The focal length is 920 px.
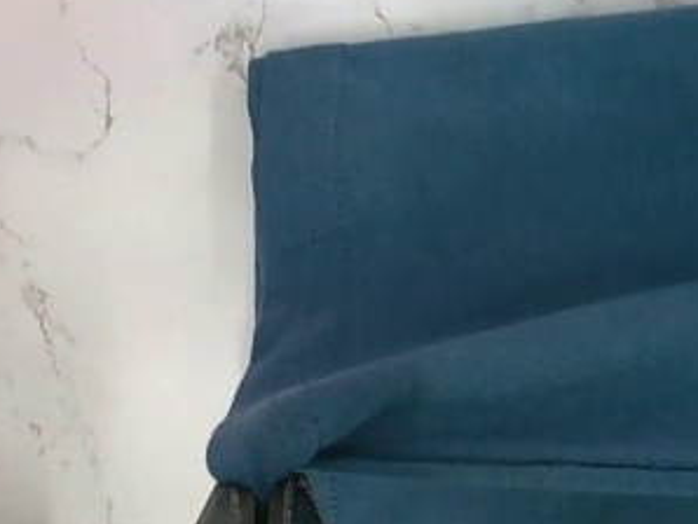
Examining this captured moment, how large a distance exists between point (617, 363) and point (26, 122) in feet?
0.531

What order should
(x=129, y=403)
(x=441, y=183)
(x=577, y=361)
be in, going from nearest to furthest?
(x=577, y=361), (x=441, y=183), (x=129, y=403)

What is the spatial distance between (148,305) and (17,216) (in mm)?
45

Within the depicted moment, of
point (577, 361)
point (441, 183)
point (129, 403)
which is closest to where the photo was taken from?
point (577, 361)

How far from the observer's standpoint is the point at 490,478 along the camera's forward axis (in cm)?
19.3

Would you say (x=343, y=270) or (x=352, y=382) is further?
(x=343, y=270)

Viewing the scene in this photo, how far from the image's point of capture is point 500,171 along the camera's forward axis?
21.1cm

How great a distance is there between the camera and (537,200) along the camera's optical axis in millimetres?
209

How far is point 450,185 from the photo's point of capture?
8.38 inches

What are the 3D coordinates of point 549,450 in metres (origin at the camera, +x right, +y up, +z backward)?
(0.042, -0.040, -0.193)

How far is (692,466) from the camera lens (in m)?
0.192

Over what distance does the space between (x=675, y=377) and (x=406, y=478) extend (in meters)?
0.059

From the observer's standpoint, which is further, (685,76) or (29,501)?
(29,501)

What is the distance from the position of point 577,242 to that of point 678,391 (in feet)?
0.126

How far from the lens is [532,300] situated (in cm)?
20.5

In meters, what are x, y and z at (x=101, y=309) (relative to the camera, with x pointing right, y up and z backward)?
(-0.065, -0.013, -0.238)

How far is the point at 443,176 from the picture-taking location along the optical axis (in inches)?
8.40

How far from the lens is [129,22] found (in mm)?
241

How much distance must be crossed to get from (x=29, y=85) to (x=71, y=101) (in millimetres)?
13

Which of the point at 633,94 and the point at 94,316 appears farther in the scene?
the point at 94,316

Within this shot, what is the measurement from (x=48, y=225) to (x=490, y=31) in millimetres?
122

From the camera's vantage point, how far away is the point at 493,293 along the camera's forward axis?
20.8cm

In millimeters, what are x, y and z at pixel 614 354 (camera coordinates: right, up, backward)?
(54, -19, -190)
